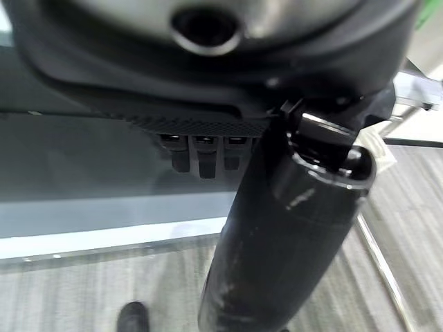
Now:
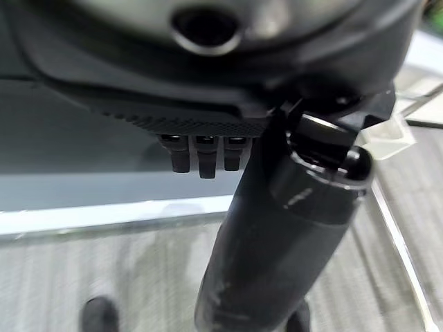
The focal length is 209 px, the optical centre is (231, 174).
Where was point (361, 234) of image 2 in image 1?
[349, 257]
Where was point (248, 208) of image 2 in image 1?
on the gripper
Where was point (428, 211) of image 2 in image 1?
[420, 230]
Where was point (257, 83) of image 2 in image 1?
on the gripper
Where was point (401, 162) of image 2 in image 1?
[388, 181]
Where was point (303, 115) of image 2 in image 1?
on the gripper
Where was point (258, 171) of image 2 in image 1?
on the gripper
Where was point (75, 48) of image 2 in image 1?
on the gripper
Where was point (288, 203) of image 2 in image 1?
on the gripper
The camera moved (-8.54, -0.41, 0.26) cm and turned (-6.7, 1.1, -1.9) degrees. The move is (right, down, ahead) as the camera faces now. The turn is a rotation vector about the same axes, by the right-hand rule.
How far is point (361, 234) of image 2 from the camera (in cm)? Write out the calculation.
In image 1: (349, 257)
Lens distortion: small
With the camera's turn undone = (349, 257) rotated by (6.7, -1.1, 1.9) degrees = (337, 233)
Shift in x = 337 - 361 = -24 px
Pixels from centre = 337 - 231 = 106 px
Depth = (focal length * move right - pixels from centre * move ahead) / shift = (209 * (-8.54) - 106 * 0.26) / (-24) = (-1784.86 - 27.56) / (-24) = -1812.42 / (-24) = 75.5 cm
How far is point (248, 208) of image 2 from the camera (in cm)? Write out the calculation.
In image 1: it moves with the camera, so can't triangulate
Depth by eye: about 6.9 cm
